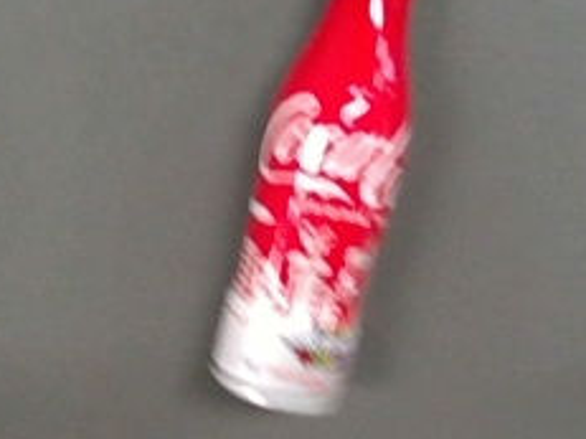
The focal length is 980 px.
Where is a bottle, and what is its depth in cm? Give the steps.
Pixel: (331, 161)
Endpoints: (265, 137), (400, 172)
Span in the image = √((400 - 265)² + (172 - 137)²) = 139 px
Physical span ≈ 5.1 cm
Distance from the camera = focal length × physical span / span in the image = 980 × 5.1 / 139 = 36.0 cm
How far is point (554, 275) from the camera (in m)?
0.413
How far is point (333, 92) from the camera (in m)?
0.346
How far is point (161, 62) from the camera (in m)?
0.382
